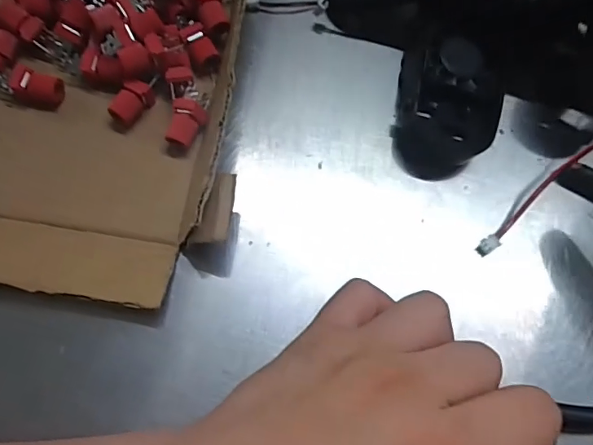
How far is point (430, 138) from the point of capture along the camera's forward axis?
0.26 metres

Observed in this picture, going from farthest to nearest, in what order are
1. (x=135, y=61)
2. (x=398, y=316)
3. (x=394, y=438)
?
(x=135, y=61), (x=398, y=316), (x=394, y=438)

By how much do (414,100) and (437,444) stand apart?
16.7 cm

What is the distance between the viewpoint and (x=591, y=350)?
23.3cm

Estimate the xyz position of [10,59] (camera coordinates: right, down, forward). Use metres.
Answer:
(-0.152, -0.086, 0.243)

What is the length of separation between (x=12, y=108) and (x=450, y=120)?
0.23m

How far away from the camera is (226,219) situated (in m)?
0.21

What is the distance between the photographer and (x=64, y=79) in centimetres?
24.7

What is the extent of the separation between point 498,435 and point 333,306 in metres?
0.07

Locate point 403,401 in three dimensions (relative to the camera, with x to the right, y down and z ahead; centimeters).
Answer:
(3.6, 6.0, 16.4)

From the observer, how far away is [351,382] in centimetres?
17.0

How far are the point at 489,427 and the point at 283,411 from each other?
0.220 feet

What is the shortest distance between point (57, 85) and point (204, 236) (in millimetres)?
123

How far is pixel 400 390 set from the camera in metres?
0.17

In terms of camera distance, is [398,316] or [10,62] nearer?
[398,316]

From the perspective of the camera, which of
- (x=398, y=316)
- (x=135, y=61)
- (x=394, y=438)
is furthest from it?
(x=135, y=61)

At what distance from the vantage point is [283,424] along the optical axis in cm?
16.1

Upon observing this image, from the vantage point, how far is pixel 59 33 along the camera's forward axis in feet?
0.81

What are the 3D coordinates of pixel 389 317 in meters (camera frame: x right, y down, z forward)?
(0.038, 0.039, 0.200)

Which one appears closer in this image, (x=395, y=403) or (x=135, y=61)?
(x=395, y=403)

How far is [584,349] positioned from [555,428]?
8.2 cm

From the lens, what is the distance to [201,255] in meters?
0.24

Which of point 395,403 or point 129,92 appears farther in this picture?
point 129,92
